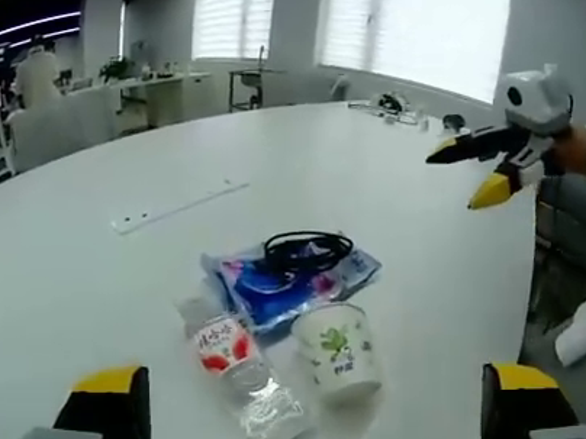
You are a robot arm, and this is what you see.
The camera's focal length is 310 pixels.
the white paper cup at (331,332) grip opening: 59 mm
the white paper cup at (331,332) depth: 261 mm
the blue packet at (267,297) distance from viewpoint: 330 mm
